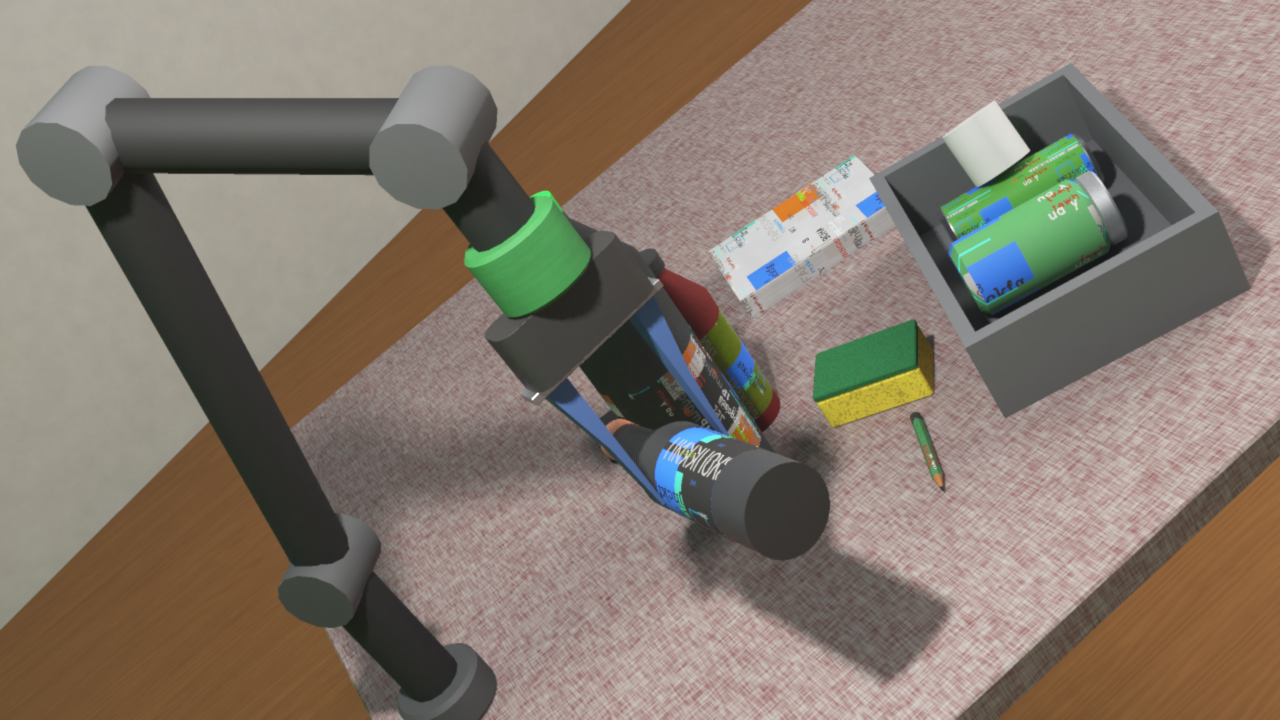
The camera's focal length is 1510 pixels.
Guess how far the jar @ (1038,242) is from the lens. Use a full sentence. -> The camera sees the jar @ (1038,242) at a depth of 3.9 feet.
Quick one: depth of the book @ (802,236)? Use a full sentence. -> The estimated depth of the book @ (802,236) from the camera is 4.8 feet.
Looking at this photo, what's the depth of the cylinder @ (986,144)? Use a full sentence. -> The estimated depth of the cylinder @ (986,144) from the camera is 4.1 feet.
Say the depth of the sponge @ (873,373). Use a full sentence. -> The depth of the sponge @ (873,373) is 4.0 feet.
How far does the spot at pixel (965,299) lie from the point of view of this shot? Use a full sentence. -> The distance from the camera to the spot at pixel (965,299) is 4.2 feet.
